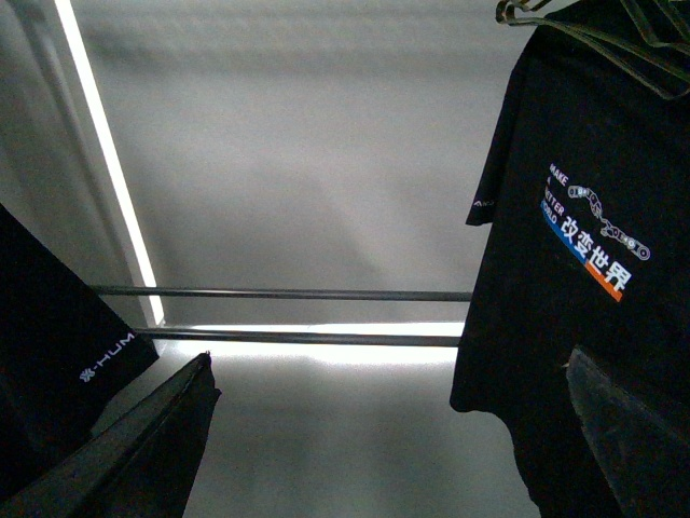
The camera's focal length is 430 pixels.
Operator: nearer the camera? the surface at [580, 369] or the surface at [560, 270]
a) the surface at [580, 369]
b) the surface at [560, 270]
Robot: a
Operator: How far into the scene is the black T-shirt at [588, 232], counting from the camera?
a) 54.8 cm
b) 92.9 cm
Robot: a
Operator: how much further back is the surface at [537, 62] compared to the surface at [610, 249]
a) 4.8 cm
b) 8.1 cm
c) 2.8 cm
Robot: b
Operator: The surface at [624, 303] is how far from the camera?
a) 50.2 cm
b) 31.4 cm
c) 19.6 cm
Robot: a
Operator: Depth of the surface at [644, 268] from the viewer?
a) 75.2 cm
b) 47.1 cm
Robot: b
